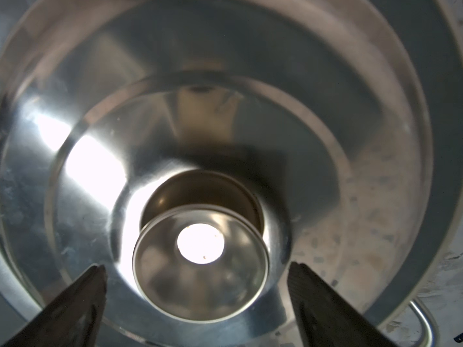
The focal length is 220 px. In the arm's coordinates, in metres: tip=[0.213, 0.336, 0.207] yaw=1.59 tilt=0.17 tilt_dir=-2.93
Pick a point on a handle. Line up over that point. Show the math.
Handle: at (427, 324)
Going straight down, the gripper lands at: (201, 257)
Offset right in the picture ≈ 0.132 m
Offset up in the picture ≈ -0.051 m
Picture right, in the arm's axes = (cos(yaw), sin(yaw)) = (cos(1.59), sin(1.59)) = (-0.019, 1.000)
Picture up, in the arm's axes = (-sin(yaw), cos(yaw)) = (-1.000, -0.019)
Move = offset right * picture right + offset up * picture up = 0.132 * (-0.019, 1.000) + (-0.051) * (-1.000, -0.019) = (0.048, 0.133) m
Goal = tip + move = (0.213, 0.336) + (0.048, 0.133) = (0.261, 0.469) m
Distance to move = sqrt(0.048^2 + 0.133^2) = 0.141 m
Already lined up (within 0.02 m)? 0.141 >= 0.02, so no
